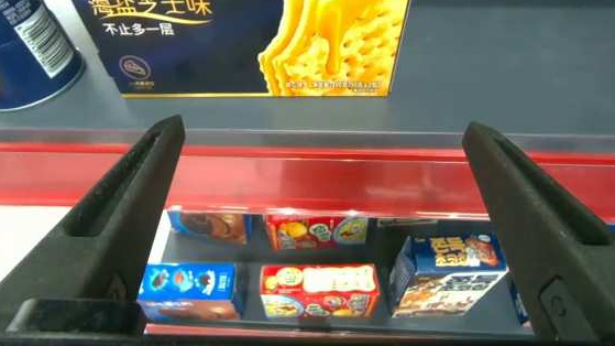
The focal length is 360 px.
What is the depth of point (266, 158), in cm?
19.8
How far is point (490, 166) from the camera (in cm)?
10.9
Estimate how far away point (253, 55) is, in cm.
19.2
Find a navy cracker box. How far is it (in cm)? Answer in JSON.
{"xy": [218, 22], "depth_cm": 17.9}
